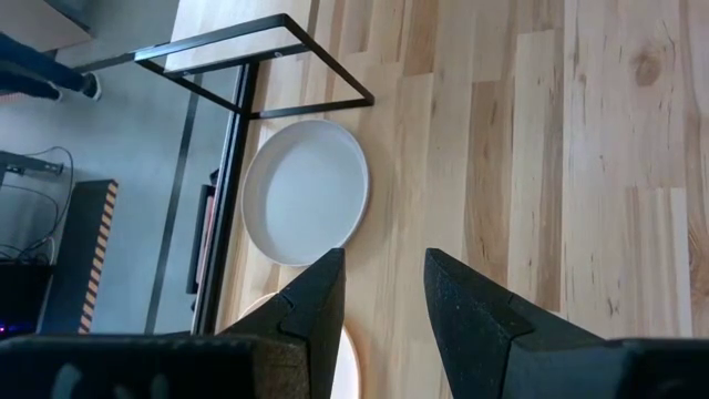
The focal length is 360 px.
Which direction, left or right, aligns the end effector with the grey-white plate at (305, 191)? left
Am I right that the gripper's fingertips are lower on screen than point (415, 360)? no
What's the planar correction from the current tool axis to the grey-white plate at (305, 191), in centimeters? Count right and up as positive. [-7.8, -8.9]
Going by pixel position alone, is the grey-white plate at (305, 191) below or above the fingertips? above
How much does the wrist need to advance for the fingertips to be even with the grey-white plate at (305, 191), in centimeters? 34.3
